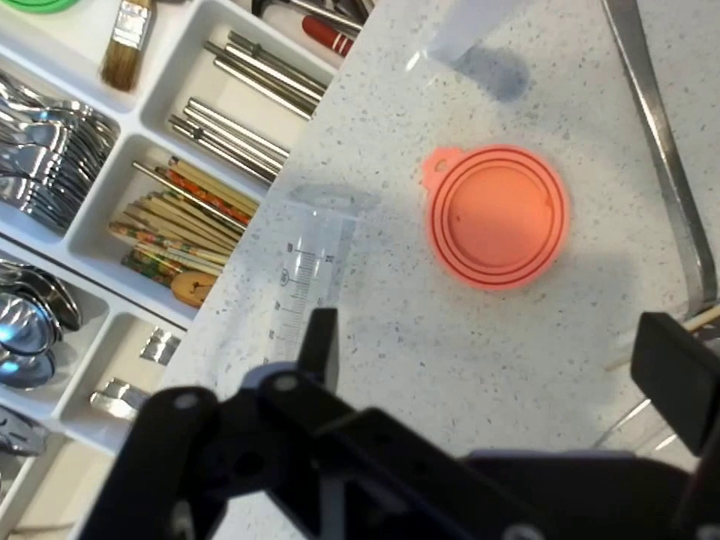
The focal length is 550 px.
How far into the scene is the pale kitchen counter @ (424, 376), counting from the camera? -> 14 inches
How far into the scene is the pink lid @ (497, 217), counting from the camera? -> 14 inches
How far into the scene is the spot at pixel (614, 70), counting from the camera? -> 13 inches
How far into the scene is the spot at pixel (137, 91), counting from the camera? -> 19 inches
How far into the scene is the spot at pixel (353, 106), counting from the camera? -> 13 inches
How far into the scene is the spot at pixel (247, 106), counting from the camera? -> 19 inches
